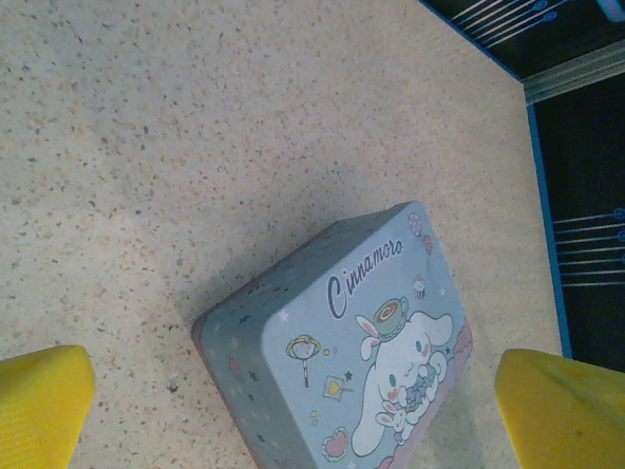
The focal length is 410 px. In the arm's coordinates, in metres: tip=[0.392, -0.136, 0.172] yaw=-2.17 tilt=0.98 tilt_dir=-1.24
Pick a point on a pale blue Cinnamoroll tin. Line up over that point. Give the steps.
Pale blue Cinnamoroll tin: pixel (361, 345)
Spot straight below the gripper: (86, 343)
Offset right in the picture ≈ 0.128 m
Offset up in the picture ≈ -0.001 m
Picture right, in the arm's axes = (cos(yaw), sin(yaw)) = (cos(-2.17), sin(-2.17)) = (-0.564, -0.826)
Picture up, in the arm's axes = (-sin(yaw), cos(yaw)) = (0.826, -0.564)
Move = offset right × picture right + offset up × picture up = 0.128 × (-0.564, -0.826) + (-0.001) × (0.826, -0.564) = (-0.073, -0.105) m
Goal = tip + move = (0.392, -0.136) + (-0.073, -0.105) = (0.319, -0.241) m
Distance to move = √((-0.073)² + (-0.105)²) = 0.128 m
Already lined up (within 0.02 m)? 0.128 ≥ 0.02, so no
